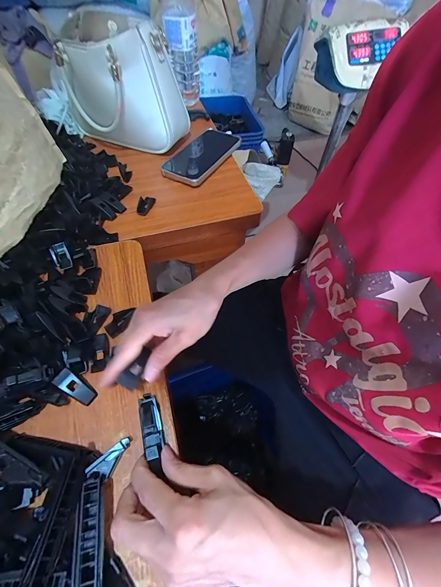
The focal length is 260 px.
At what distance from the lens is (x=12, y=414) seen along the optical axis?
24.1 centimetres

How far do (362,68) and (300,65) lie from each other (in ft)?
3.512

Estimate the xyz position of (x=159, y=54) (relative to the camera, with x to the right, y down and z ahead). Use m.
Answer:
(-0.095, -0.371, 0.409)

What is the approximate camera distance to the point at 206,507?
0.179m

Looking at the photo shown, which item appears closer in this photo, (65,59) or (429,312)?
(429,312)

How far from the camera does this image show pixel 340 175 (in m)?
0.250

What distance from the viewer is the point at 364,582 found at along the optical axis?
0.575 feet

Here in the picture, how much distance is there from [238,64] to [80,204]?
1.509 m

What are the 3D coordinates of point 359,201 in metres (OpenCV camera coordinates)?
(0.114, -0.076, 0.217)

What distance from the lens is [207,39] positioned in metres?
1.155

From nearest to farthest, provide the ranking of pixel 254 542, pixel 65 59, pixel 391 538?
pixel 254 542
pixel 391 538
pixel 65 59

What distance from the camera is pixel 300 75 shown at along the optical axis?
1.572 metres

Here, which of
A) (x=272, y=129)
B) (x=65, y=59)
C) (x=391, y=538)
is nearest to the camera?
(x=391, y=538)

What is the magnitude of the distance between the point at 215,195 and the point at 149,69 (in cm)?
21.2

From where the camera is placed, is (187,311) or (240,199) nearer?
(187,311)

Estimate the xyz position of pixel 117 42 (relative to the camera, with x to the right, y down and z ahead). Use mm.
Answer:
(-150, -365, 383)

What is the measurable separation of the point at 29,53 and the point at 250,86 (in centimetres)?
116.9

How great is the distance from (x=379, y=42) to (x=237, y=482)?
106.5cm

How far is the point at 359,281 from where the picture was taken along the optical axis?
0.224 m

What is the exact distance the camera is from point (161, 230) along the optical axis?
0.401m

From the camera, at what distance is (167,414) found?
0.857 ft

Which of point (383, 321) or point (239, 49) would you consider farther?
point (239, 49)

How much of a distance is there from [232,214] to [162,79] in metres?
0.252
